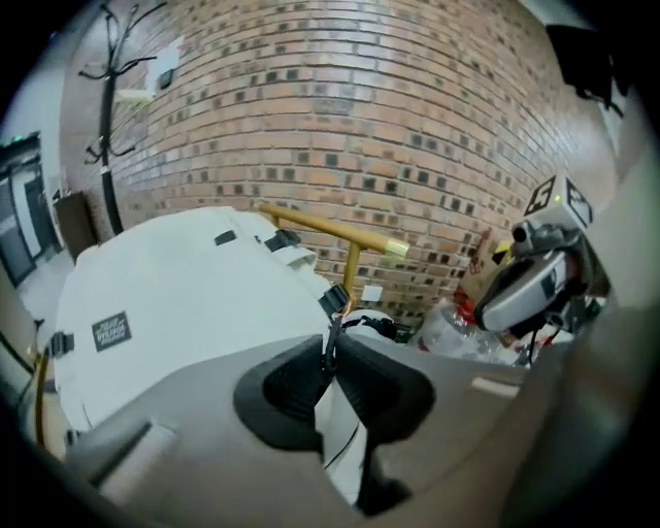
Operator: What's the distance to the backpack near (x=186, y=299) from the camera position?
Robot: 11.4 centimeters
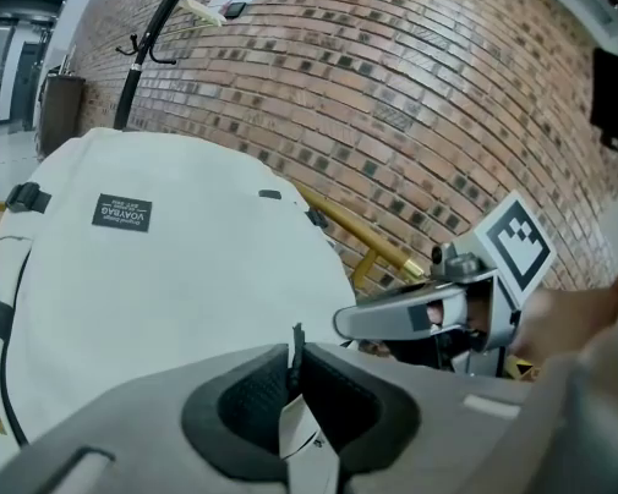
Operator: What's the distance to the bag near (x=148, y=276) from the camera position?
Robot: 9.6 centimeters
